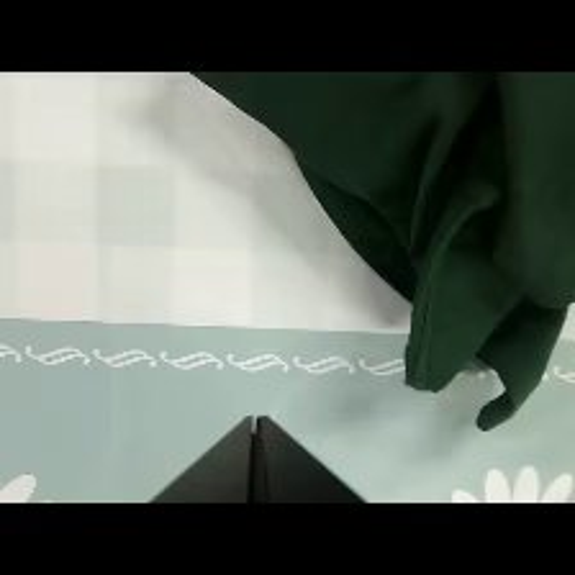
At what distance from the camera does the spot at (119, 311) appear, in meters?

approx. 0.321 m

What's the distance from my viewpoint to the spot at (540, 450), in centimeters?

approx. 33.6 cm

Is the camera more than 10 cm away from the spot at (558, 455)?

yes

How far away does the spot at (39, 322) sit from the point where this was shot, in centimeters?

approx. 32.1 cm

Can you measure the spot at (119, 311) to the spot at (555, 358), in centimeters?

approx. 24.3 cm

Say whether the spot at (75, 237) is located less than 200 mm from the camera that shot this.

no

